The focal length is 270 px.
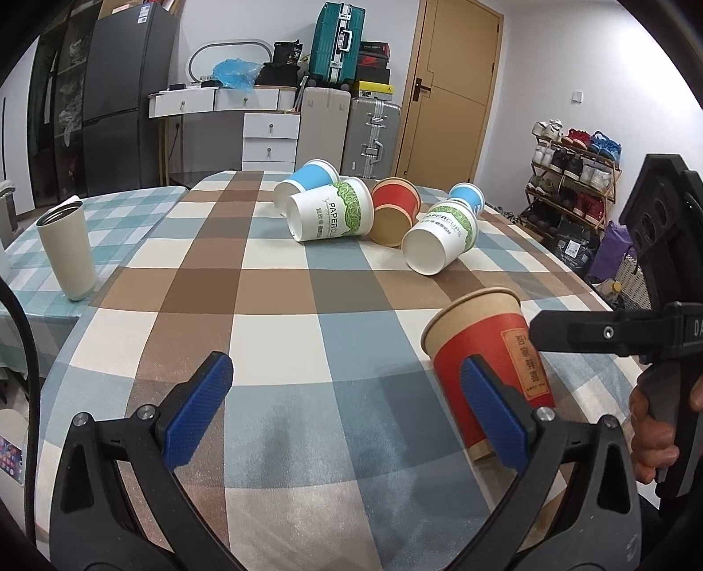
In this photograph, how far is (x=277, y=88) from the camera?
130.3cm

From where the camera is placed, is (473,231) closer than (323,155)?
Yes

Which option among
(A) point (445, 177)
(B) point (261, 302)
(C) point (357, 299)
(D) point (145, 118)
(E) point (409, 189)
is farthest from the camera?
(A) point (445, 177)

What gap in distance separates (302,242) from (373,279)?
9.7 centimetres

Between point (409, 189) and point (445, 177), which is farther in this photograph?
point (445, 177)

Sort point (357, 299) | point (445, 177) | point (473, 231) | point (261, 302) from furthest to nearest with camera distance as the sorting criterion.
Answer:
point (445, 177) → point (473, 231) → point (357, 299) → point (261, 302)

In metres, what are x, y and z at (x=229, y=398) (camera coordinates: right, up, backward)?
(-0.072, -0.067, -0.140)

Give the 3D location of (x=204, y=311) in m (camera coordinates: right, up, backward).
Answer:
(-0.115, -0.021, -0.193)

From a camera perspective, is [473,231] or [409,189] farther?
[409,189]

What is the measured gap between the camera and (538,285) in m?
0.321

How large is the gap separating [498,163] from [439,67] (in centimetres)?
115.2

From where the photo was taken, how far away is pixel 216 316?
19.1 cm

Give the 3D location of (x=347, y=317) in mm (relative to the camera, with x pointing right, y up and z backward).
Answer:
(-3, -25, -217)

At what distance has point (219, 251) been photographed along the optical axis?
26.6 cm

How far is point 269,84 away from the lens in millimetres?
1311

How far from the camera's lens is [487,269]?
1.083ft

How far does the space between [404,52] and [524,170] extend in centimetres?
152.5

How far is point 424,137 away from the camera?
2.247 m

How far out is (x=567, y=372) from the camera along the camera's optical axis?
19.0 centimetres

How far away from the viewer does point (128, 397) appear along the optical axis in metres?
0.116

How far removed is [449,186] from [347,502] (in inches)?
117.07

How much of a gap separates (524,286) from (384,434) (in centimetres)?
28.6

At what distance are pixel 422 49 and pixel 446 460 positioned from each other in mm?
2790
